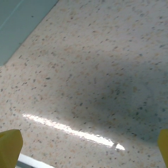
Operator: Measure the sideways offset of the box at (6,28) from the jaws. Tell me briefly.
Robot: Maybe 3.1 inches to the left.
Operator: If the gripper moves 5.3 inches in the direction it points, is it still short of the box at (6,28), or not? (yes/no)
Robot: no
